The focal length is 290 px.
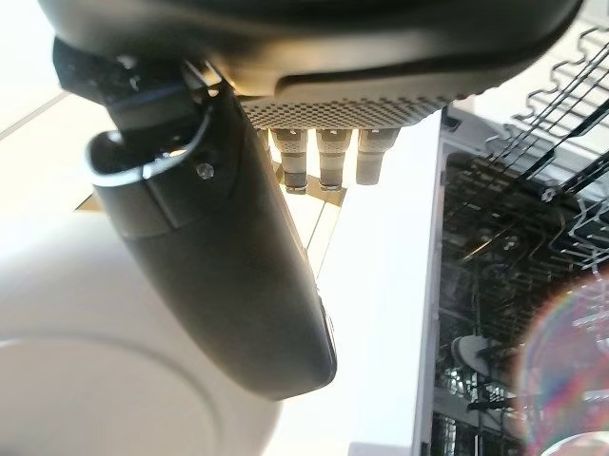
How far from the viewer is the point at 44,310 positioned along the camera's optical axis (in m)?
0.108

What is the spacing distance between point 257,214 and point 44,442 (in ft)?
0.474

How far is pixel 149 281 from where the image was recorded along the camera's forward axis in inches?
2.65

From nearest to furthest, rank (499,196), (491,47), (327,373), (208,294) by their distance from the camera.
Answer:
(491,47), (208,294), (327,373), (499,196)

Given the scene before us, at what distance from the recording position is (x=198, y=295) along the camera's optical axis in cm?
6.7

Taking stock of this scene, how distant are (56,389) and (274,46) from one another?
14.8 centimetres

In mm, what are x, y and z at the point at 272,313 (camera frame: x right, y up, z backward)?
(-8, -20, -76)

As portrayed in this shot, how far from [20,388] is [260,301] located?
11.6cm

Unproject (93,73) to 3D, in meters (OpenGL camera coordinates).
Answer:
(-0.034, 0.026, -0.046)

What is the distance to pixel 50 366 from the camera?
4.39 inches

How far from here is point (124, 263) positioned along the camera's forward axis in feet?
0.374

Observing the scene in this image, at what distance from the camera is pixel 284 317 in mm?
79

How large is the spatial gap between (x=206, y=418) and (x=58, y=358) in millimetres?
65

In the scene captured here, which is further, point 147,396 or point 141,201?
point 147,396

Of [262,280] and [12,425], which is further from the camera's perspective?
[12,425]

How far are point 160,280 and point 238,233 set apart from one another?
2.2 cm

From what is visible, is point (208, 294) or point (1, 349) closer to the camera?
point (208, 294)

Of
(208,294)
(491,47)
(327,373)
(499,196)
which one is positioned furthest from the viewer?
(499,196)

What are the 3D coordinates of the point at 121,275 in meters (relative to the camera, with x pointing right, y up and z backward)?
(-0.072, -0.015, -0.114)

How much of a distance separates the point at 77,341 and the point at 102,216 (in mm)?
50

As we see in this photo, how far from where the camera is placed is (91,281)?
0.365 feet

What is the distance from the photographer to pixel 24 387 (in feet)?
0.364

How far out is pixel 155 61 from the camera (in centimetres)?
4.6
